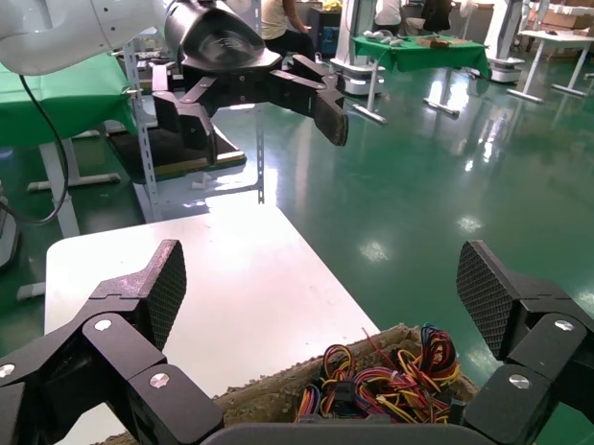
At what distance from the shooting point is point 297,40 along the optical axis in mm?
3538

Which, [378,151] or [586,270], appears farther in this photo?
[378,151]

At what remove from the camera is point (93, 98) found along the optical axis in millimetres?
1204

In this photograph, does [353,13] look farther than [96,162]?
Yes

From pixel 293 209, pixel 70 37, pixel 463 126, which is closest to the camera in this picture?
pixel 70 37

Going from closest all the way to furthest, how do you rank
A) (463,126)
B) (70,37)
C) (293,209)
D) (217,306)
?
(70,37) → (217,306) → (293,209) → (463,126)

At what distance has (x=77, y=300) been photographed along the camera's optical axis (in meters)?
0.796

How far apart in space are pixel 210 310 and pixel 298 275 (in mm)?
197

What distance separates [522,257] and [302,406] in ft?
5.923

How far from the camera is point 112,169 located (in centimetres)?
237.2

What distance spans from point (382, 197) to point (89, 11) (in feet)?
6.324

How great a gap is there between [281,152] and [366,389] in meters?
2.419

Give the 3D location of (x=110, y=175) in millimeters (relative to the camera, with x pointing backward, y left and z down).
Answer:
(-2267, 1014, -259)

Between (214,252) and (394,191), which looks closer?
(214,252)

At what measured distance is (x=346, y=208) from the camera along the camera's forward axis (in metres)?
2.148

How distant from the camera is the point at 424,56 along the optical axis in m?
2.978

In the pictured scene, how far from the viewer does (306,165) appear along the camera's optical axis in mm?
2573

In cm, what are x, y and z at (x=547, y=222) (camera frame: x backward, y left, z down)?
(-212.4, -127.3, -0.3)

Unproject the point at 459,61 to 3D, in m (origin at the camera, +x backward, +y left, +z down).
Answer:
(-3.113, -1.204, -1.195)

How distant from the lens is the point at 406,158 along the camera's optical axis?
2.676 metres

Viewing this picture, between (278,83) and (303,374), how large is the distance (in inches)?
10.26

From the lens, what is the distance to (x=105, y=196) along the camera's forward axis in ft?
7.067

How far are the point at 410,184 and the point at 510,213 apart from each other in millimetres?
543
